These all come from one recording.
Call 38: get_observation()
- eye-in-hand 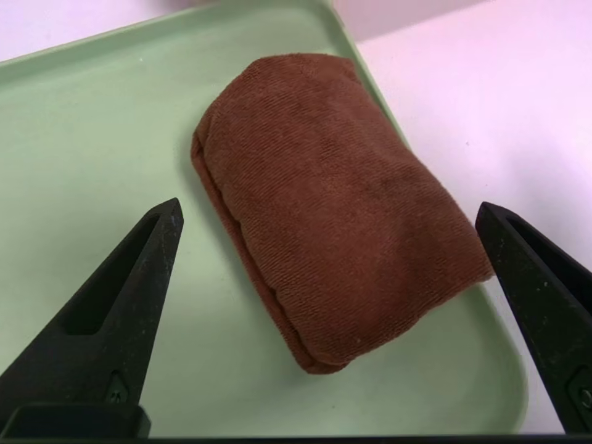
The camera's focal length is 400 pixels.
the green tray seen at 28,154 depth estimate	8.2 inches.
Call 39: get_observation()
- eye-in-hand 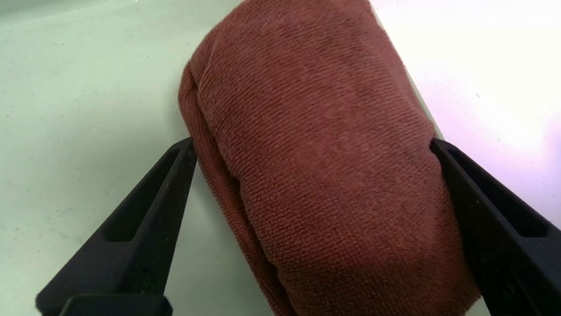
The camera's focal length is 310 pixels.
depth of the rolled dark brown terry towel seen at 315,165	3.4 inches.
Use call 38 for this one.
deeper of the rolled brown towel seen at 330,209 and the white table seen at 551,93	The white table.
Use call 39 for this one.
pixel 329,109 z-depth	3.6 inches.
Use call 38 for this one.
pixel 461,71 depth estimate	9.5 inches.
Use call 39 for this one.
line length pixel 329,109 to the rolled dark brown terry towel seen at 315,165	0.7 inches.
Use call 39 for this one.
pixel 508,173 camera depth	5.8 inches.
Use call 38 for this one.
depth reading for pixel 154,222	4.3 inches.
